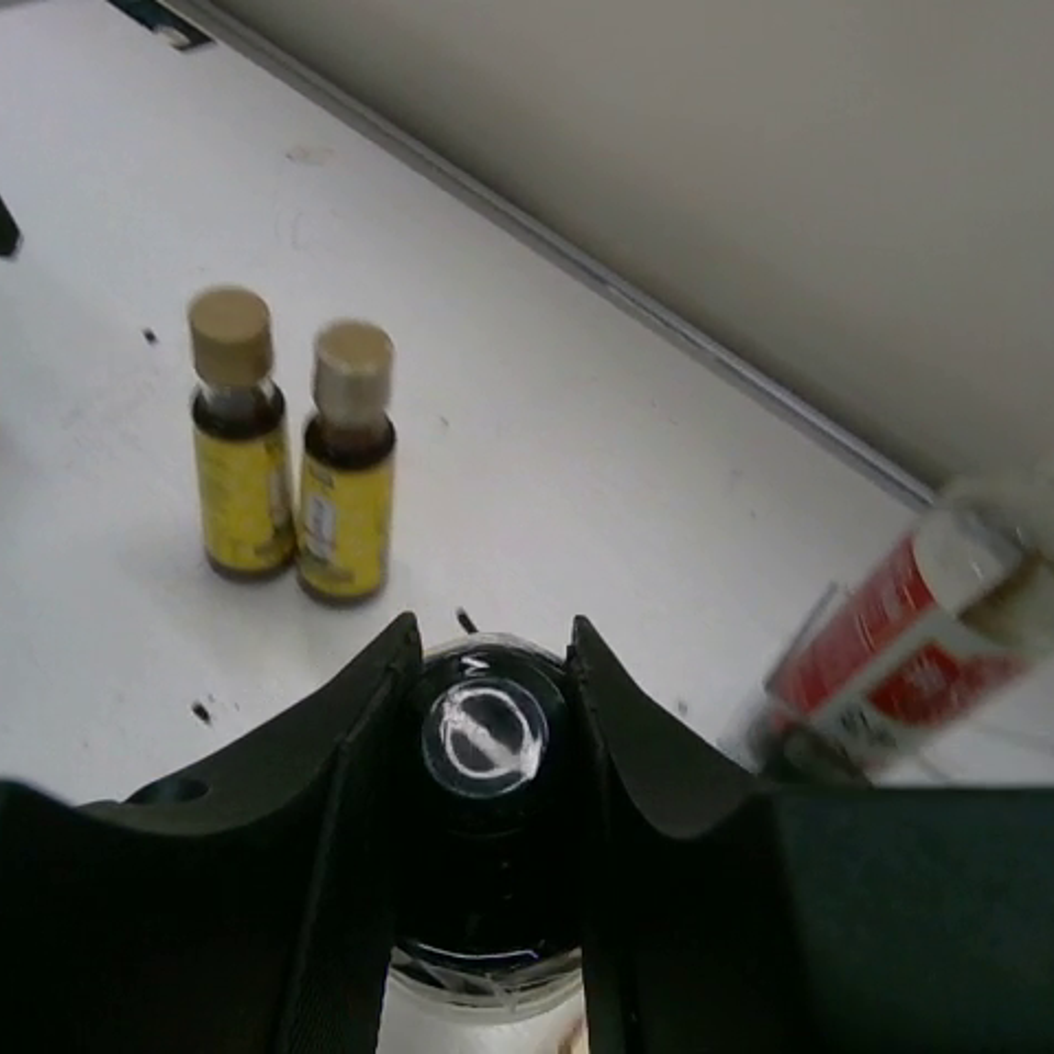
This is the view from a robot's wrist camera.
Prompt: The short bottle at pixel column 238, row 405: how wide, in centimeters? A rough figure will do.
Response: 3 centimeters.

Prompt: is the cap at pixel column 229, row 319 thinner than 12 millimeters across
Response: No.

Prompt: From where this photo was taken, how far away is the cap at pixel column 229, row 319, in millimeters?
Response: 301 millimeters.

